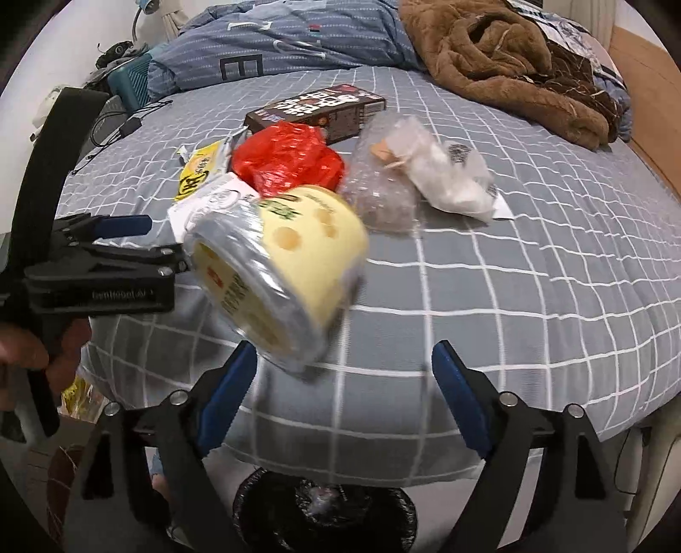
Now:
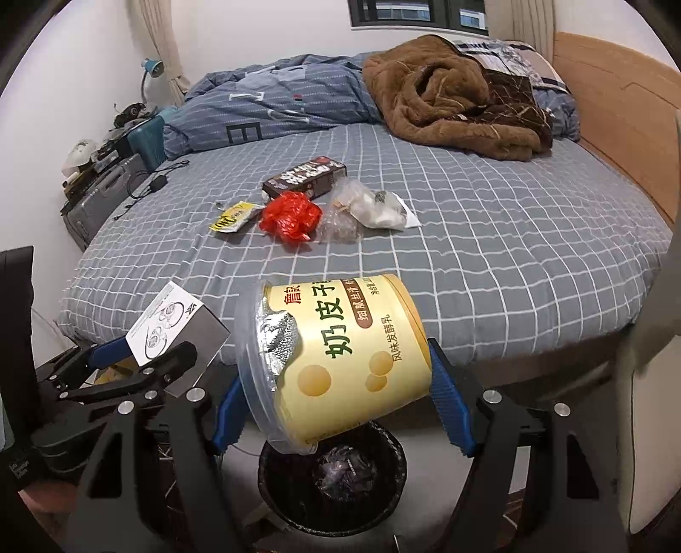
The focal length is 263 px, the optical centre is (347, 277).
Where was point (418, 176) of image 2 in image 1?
[486, 137]
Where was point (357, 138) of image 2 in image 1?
[389, 79]
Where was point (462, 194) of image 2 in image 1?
[548, 177]
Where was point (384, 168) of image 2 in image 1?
[434, 117]
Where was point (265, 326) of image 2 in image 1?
moved
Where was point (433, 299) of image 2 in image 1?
[545, 376]
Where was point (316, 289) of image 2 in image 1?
moved
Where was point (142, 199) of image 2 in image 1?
[108, 147]
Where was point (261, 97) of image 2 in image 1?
[267, 26]
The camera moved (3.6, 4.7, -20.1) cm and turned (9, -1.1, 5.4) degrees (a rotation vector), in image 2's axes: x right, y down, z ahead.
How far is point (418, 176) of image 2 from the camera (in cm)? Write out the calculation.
Match in image 1: (486, 137)
Lens distortion: too large to triangulate
Depth ≈ 53.3 cm
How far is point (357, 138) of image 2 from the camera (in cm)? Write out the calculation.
Match in image 1: (389, 79)
Lens distortion: too large to triangulate
Depth ≈ 77.9 cm
